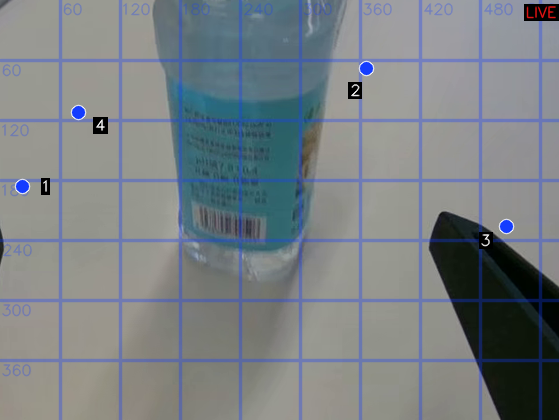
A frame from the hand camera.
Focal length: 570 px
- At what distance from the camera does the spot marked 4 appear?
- The spot marked 4 lies at roughly 335 mm from the camera.
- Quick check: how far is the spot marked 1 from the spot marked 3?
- From the spot marked 1 to the spot marked 3 it is 248 mm.
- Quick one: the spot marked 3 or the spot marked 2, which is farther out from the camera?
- Between the spot marked 3 and the spot marked 2, the one that lies farther from the camera is the spot marked 2.
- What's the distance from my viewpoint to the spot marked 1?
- Seen from the camera, the spot marked 1 lies at a depth of 295 mm.
